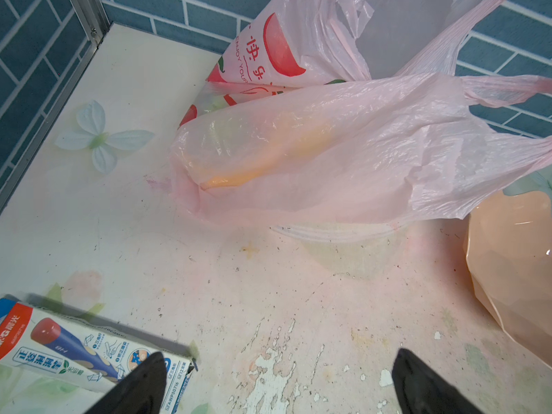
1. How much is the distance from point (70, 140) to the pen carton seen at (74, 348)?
Roughly 10.1 in
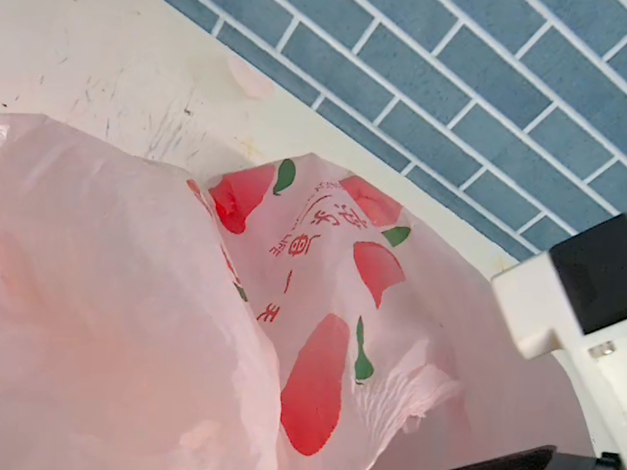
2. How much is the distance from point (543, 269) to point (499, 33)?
Roughly 18.8 in
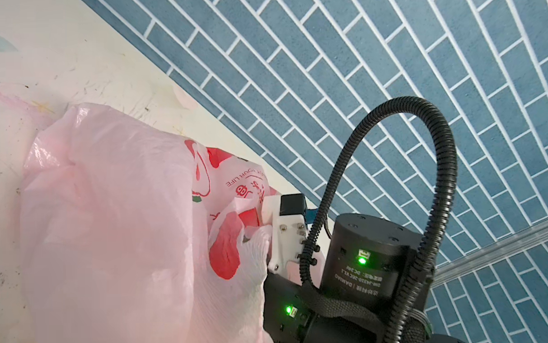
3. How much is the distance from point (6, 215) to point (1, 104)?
Roughly 4.8 in
